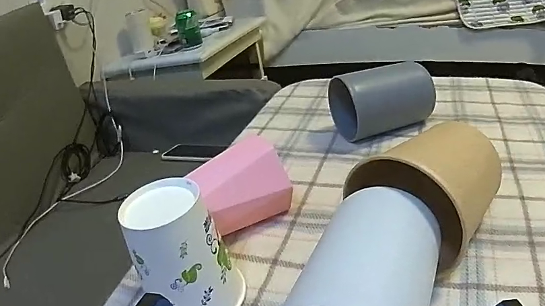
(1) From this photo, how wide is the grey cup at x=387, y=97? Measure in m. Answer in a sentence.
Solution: The true width of the grey cup at x=387, y=97 is 0.065 metres.
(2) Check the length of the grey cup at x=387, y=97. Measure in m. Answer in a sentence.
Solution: End to end, the grey cup at x=387, y=97 spans about 0.117 metres.
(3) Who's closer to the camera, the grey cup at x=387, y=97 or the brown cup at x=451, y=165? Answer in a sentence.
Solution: Between the grey cup at x=387, y=97 and the brown cup at x=451, y=165, the lens is nearest to the brown cup.
